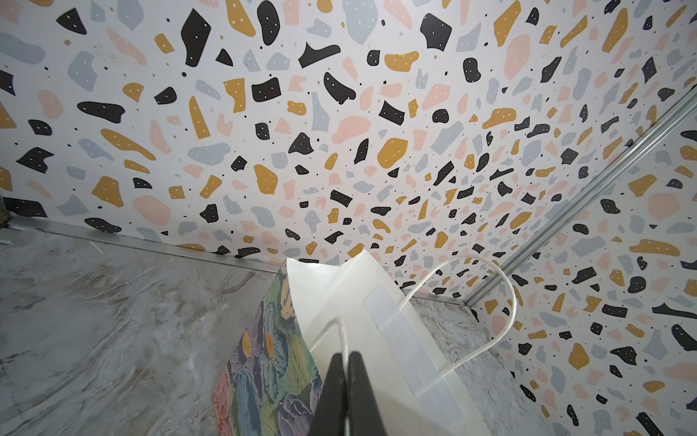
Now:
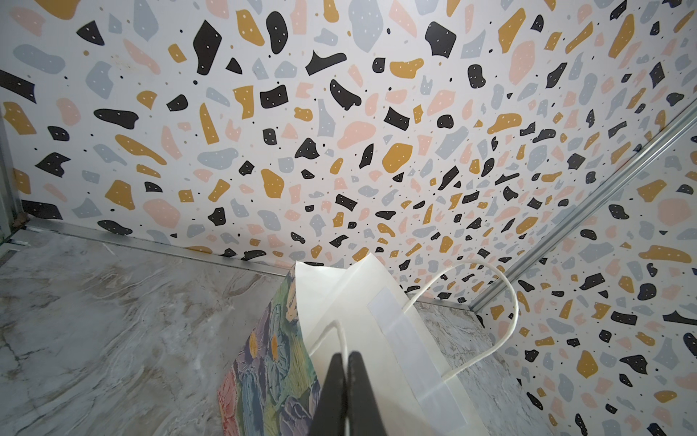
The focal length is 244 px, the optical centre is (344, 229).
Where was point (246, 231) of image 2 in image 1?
[239, 228]
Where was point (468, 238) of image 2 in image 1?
[463, 233]
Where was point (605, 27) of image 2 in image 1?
[599, 21]
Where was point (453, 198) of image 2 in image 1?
[448, 194]
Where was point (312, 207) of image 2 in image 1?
[306, 203]
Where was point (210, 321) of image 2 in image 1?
[203, 320]
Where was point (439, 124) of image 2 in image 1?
[434, 119]
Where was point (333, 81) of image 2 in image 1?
[327, 74]
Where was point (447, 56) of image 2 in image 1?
[442, 49]
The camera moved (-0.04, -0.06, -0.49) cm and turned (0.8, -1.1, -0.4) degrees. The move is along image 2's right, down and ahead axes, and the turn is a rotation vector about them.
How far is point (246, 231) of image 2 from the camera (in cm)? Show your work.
In image 1: (239, 228)
Lens distortion: small
Corrected for the turn = (239, 228) rotated by (-0.8, 1.1, 0.4) degrees = (245, 231)
Parallax in x = 245 − 246 = -1 px, too small to triangulate
Depth by eye ≈ 52.5 cm
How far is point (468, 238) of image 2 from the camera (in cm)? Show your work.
In image 1: (463, 233)
Lens distortion: small
Corrected for the turn = (463, 233) rotated by (-0.8, 1.1, 0.4) degrees = (469, 237)
Parallax in x = 469 − 468 = 1 px, too small to triangulate
Depth by eye ≈ 70.8 cm
